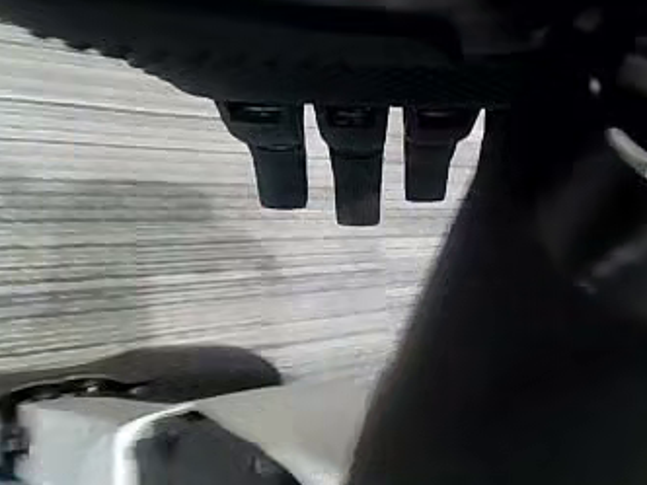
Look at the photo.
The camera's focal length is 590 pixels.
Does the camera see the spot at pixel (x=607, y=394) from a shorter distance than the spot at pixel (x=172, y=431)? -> Yes
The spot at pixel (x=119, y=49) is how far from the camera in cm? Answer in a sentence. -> From the lens, the spot at pixel (x=119, y=49) is about 6.9cm away.
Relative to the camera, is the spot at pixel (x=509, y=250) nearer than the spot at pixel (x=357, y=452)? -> Yes
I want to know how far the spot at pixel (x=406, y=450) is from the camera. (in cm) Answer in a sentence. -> The distance from the camera to the spot at pixel (x=406, y=450) is 7.2cm.
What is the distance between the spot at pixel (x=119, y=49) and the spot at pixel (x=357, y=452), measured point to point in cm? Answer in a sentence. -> Going straight from the spot at pixel (x=119, y=49) to the spot at pixel (x=357, y=452) covers 5.9cm.
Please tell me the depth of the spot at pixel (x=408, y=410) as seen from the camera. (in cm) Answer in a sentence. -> Relative to the camera, the spot at pixel (x=408, y=410) sits at a depth of 7.2cm.
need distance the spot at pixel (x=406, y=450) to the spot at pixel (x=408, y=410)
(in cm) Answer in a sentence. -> Going straight from the spot at pixel (x=406, y=450) to the spot at pixel (x=408, y=410) covers 0.5cm.
